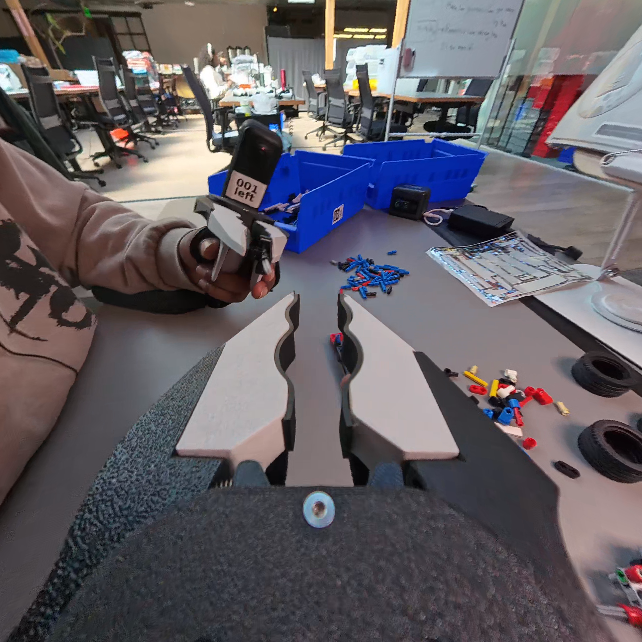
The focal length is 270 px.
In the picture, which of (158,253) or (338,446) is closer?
(338,446)

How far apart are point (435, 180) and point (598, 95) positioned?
304 millimetres

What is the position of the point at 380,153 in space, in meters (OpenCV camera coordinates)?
(0.165, -0.464, 0.749)

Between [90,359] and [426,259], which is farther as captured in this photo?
[426,259]

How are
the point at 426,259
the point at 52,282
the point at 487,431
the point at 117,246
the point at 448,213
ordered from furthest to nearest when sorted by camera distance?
the point at 448,213 → the point at 426,259 → the point at 117,246 → the point at 52,282 → the point at 487,431

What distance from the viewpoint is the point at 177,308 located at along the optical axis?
361 mm

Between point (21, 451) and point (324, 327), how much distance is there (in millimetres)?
293

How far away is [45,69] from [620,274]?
182.32 inches

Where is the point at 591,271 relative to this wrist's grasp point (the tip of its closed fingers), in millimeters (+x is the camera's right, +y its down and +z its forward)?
(431, -65, 277)

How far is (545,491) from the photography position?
203 millimetres

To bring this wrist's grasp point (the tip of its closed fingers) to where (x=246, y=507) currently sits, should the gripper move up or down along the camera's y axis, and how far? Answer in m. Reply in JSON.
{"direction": "down", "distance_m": 0.049}

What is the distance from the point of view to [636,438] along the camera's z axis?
0.215 meters

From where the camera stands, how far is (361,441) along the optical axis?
0.236ft

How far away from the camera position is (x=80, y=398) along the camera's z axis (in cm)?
26.9

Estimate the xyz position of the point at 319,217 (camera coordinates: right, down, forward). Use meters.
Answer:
(-0.002, -0.186, 0.486)

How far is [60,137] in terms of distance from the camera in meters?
2.530

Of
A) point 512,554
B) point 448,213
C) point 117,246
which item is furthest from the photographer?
point 448,213

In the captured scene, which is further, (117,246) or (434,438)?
(117,246)

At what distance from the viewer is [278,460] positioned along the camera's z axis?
0.223m

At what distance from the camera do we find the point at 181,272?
323 mm

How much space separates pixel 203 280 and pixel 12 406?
7.25 inches

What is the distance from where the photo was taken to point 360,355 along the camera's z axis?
0.094m

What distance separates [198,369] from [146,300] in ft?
1.133

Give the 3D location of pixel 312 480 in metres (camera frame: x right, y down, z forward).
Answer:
(-0.006, 0.126, 0.213)

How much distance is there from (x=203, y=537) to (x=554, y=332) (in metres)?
0.424

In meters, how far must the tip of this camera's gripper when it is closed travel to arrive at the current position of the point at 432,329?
0.235

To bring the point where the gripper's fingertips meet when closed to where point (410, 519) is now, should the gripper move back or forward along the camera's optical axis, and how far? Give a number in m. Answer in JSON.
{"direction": "back", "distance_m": 0.104}
